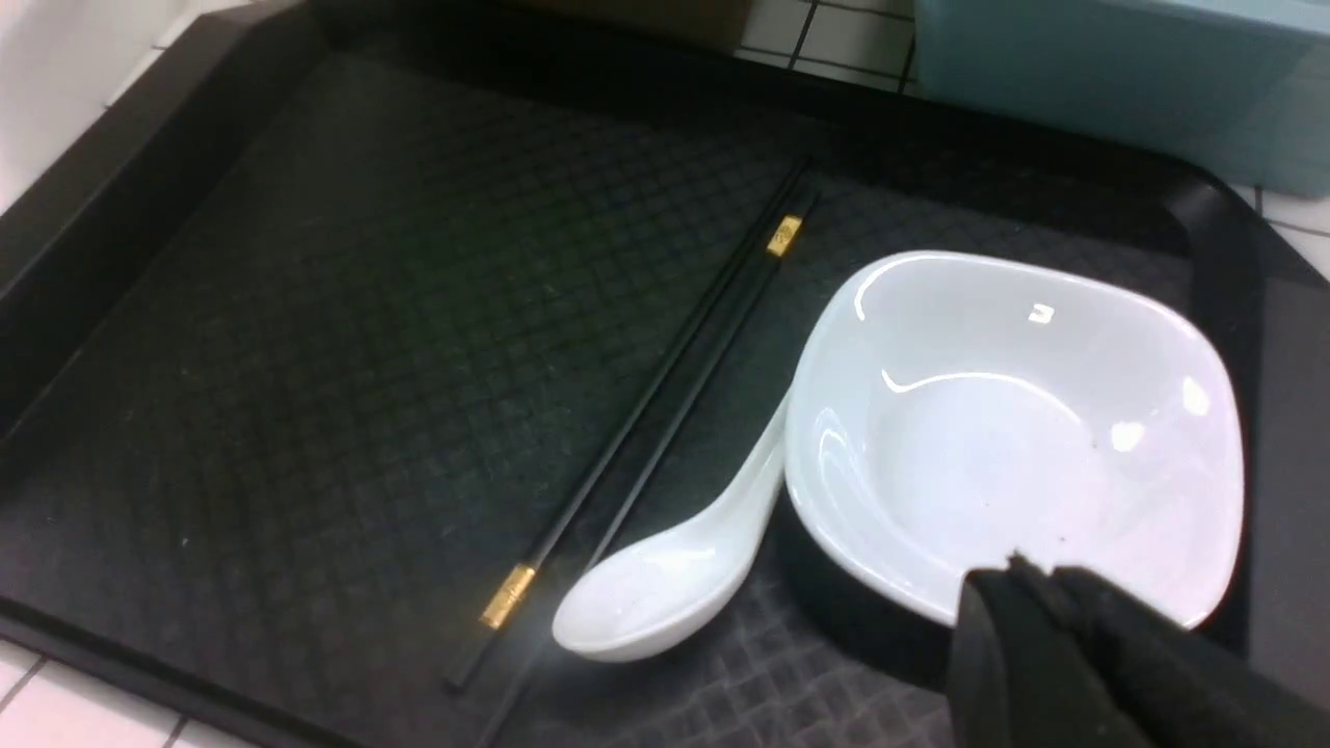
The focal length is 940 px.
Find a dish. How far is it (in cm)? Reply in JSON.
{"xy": [996, 436], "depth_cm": 30.7}
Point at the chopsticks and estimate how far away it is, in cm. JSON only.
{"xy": [656, 394], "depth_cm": 32.6}
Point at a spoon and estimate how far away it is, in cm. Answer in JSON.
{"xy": [666, 578], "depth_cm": 27.3}
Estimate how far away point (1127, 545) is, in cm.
27.7
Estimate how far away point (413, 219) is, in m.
0.371
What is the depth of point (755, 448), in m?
0.305
